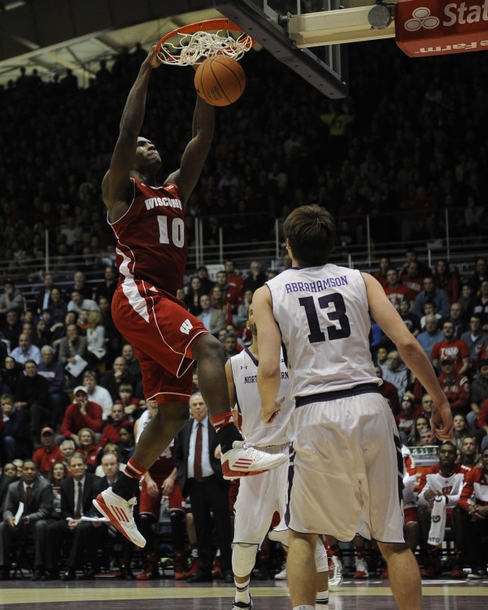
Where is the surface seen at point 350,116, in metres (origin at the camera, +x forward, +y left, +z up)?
(21.47, -2.31, 4.07)

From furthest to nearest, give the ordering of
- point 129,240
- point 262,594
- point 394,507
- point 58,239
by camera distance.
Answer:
1. point 58,239
2. point 262,594
3. point 129,240
4. point 394,507

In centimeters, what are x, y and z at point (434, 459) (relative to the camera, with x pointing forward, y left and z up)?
(1191, -229, -185)

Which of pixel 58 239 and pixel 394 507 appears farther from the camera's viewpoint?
pixel 58 239

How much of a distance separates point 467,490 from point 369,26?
5.90 meters

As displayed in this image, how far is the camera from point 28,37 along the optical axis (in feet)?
87.6

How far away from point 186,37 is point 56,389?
10.3m

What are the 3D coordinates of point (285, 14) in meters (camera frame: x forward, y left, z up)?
(7.42, -0.31, 2.17)

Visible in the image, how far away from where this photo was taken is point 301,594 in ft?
15.6

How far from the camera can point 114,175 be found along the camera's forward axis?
6.14 meters

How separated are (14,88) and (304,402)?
25.1 m

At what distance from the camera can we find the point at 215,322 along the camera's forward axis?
53.3 feet

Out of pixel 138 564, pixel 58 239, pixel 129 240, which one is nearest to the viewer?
pixel 129 240

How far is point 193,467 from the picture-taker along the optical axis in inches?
464

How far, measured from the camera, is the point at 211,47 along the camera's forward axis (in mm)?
7008

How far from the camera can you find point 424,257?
693 inches

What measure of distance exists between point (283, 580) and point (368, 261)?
729 centimetres

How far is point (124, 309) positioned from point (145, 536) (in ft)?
21.9

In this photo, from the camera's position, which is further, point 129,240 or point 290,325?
point 129,240

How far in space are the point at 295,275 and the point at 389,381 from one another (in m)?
9.00

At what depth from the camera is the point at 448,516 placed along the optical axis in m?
11.7

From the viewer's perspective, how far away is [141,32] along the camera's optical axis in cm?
2758

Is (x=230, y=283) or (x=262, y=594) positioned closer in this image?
(x=262, y=594)
